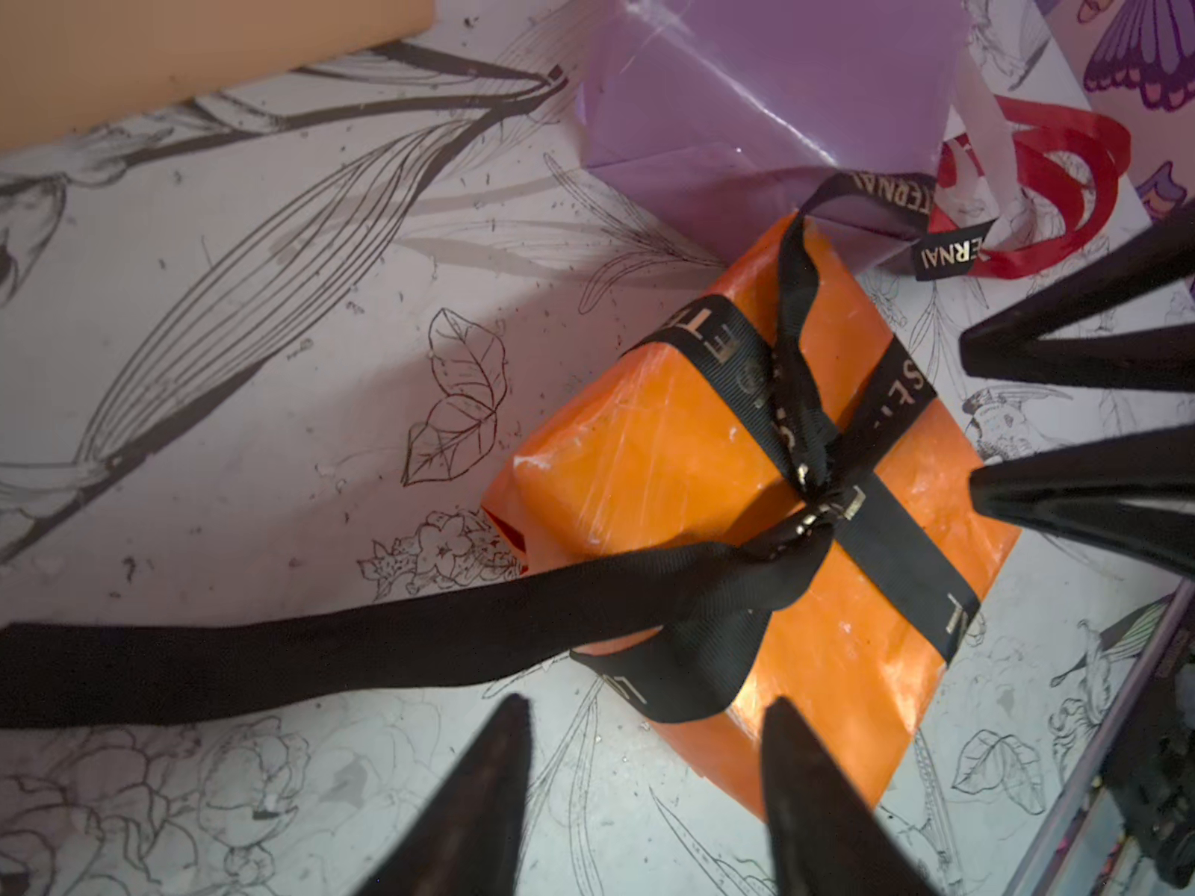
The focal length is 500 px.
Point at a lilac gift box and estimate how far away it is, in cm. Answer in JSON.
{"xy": [736, 98], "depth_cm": 17.6}
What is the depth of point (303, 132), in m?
0.193
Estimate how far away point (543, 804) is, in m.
0.179
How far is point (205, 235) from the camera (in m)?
0.174
